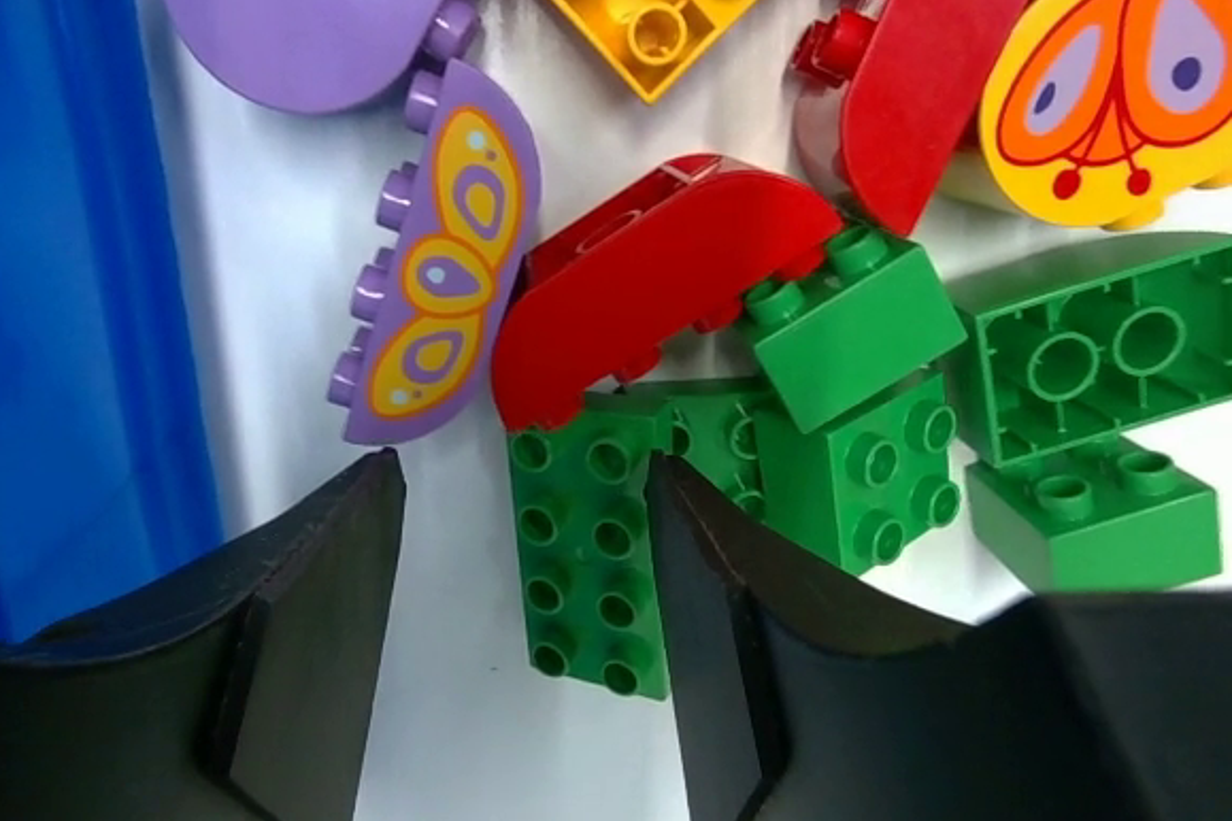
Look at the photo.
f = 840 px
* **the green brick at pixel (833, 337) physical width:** 2.2 cm
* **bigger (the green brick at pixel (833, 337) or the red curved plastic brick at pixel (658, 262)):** the red curved plastic brick
